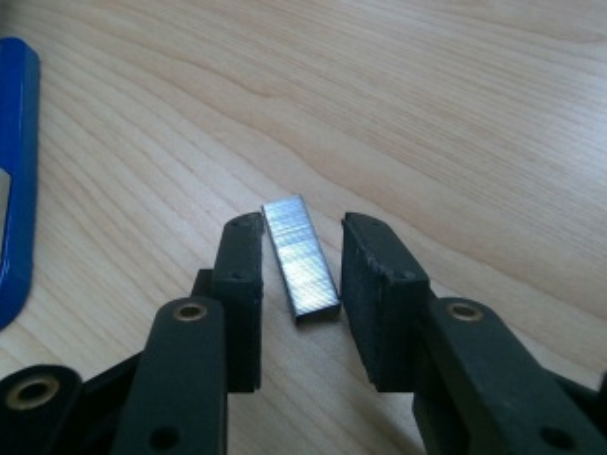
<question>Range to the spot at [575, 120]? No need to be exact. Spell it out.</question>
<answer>fourteen centimetres</answer>
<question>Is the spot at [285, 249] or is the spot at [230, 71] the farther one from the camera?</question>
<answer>the spot at [230, 71]</answer>
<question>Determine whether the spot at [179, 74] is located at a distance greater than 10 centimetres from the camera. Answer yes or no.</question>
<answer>yes</answer>
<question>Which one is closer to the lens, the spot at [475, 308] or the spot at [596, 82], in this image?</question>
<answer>the spot at [475, 308]</answer>
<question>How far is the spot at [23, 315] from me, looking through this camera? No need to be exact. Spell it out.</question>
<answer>twelve centimetres</answer>
